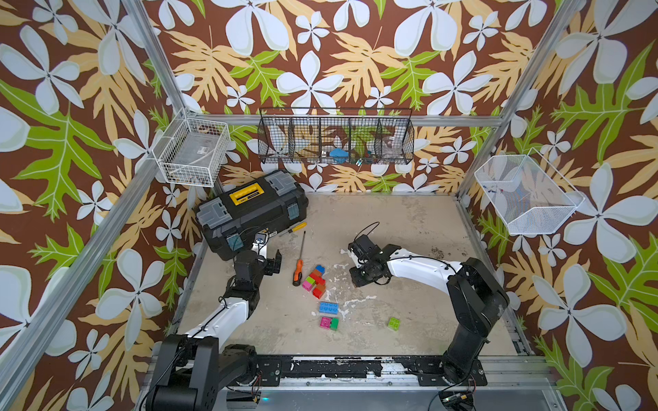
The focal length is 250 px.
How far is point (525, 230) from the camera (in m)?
0.862
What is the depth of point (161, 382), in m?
0.412
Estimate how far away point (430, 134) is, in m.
1.017
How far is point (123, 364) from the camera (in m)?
0.671
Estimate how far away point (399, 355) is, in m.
0.796
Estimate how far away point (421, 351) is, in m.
0.795
